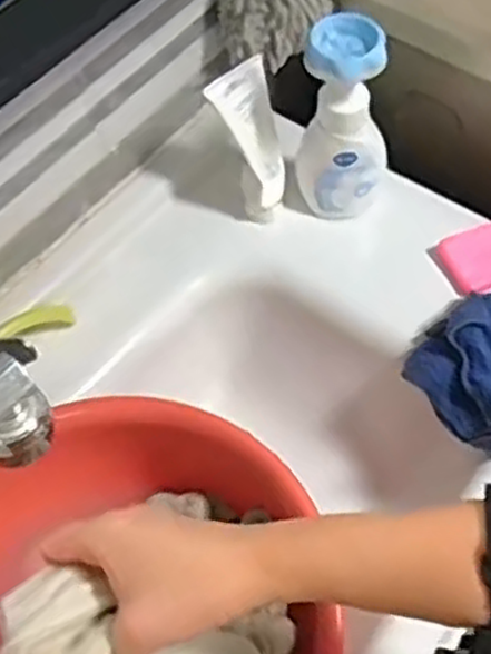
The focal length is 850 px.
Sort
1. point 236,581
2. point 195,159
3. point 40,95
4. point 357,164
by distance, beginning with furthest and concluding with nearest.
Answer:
point 195,159
point 357,164
point 40,95
point 236,581

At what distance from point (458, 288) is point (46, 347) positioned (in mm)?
406

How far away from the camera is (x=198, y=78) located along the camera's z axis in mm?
900

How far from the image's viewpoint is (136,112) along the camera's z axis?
2.789 feet

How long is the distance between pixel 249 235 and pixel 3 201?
0.26 metres

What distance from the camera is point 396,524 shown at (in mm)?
395

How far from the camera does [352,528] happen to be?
398mm

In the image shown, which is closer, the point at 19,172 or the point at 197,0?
the point at 19,172

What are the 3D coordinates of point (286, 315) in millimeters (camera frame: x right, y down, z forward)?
(42, -10, 851)

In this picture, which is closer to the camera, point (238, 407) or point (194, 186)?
point (238, 407)

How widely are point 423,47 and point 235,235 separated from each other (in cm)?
26.4

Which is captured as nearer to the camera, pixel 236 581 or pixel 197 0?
pixel 236 581

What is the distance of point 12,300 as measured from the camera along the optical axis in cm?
81.0

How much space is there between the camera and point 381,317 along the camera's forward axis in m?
0.91

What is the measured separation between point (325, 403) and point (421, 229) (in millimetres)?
212

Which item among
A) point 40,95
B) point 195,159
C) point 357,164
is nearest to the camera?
point 40,95

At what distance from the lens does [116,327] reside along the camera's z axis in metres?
0.88

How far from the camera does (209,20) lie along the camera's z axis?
0.89 meters

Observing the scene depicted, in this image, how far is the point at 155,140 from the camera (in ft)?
2.96

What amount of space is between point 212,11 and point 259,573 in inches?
25.39

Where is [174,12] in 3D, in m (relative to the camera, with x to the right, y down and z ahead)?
(-0.065, -0.294, 0.856)

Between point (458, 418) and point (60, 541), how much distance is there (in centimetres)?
42.2

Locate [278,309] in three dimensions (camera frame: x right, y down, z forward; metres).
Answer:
(0.034, -0.016, 0.852)
